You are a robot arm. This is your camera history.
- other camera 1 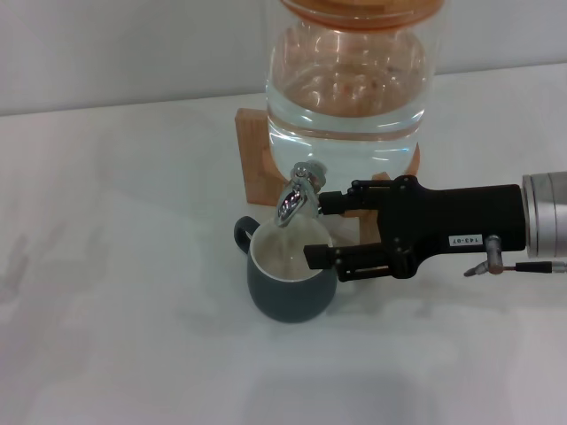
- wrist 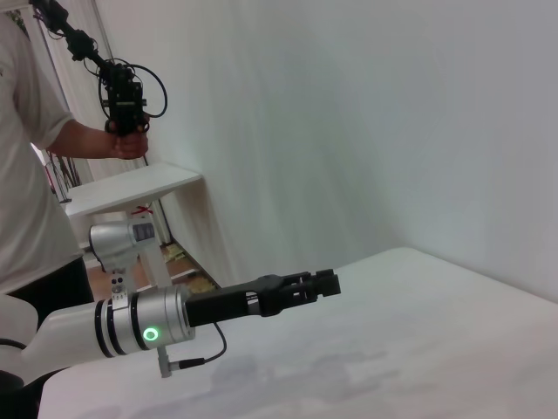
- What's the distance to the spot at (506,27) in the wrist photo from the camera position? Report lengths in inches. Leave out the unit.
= 23.3
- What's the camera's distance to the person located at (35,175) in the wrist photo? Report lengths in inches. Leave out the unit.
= 41.5
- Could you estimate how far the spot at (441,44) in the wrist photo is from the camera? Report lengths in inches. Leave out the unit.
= 27.1
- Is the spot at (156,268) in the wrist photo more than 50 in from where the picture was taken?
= yes
